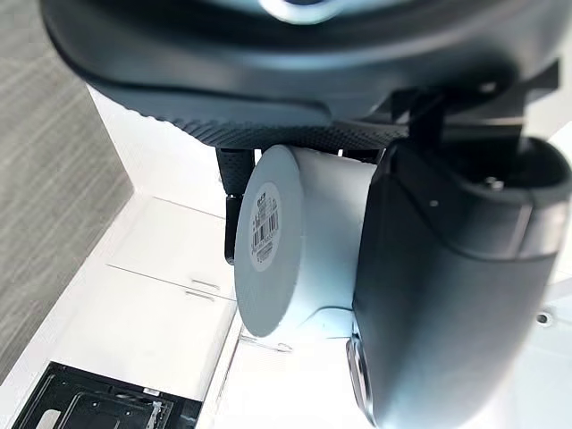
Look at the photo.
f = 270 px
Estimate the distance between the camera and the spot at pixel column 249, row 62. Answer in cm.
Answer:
4.1 cm.
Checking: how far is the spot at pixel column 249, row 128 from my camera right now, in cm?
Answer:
8.7 cm.
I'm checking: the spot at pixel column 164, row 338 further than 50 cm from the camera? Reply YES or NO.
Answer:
YES.
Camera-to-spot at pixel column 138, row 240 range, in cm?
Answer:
134.3 cm.
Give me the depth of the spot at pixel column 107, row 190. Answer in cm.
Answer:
124.3 cm.
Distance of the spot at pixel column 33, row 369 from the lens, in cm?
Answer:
100.4 cm.
